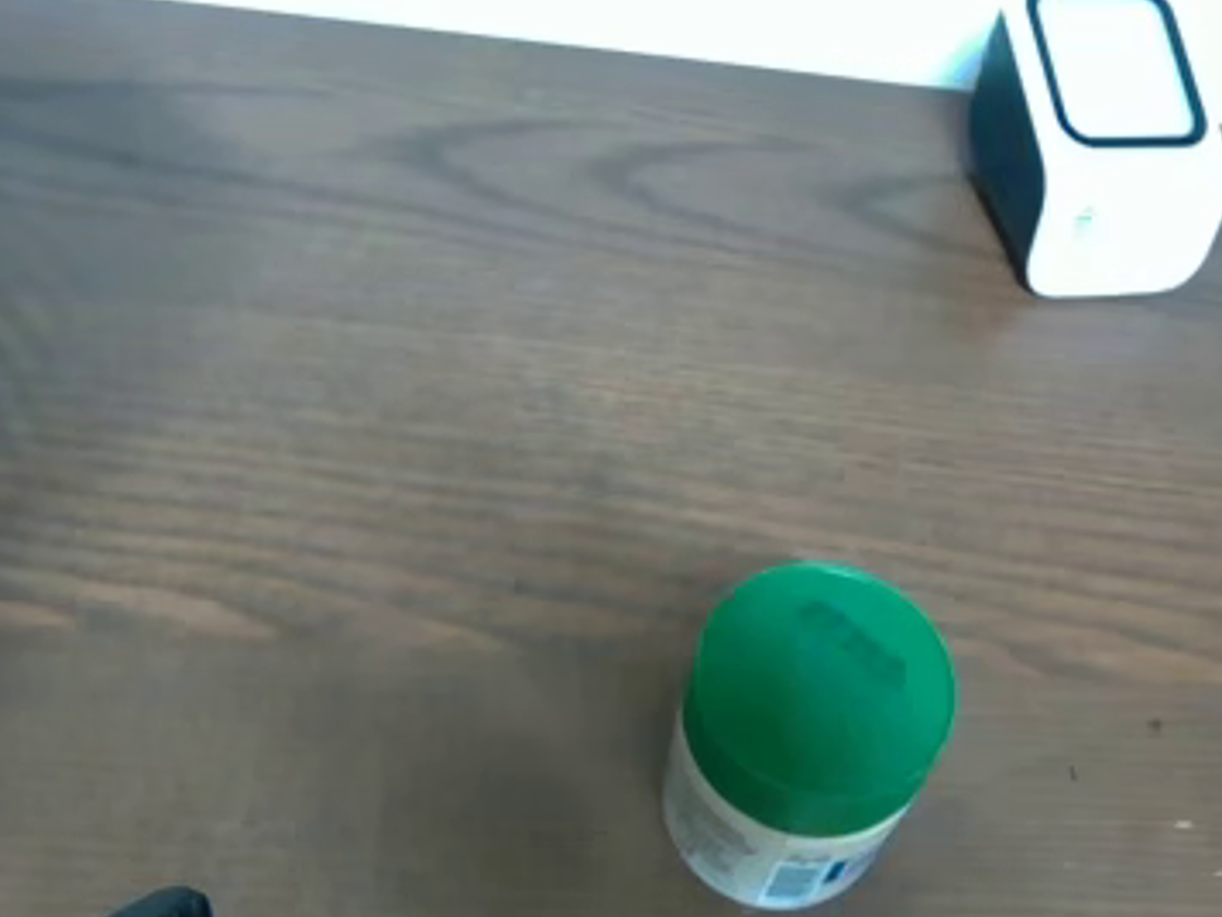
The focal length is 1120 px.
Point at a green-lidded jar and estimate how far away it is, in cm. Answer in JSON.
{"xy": [815, 719], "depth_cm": 26.6}
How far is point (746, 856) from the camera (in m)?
0.289
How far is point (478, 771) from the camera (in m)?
0.335
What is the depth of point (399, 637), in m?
0.357
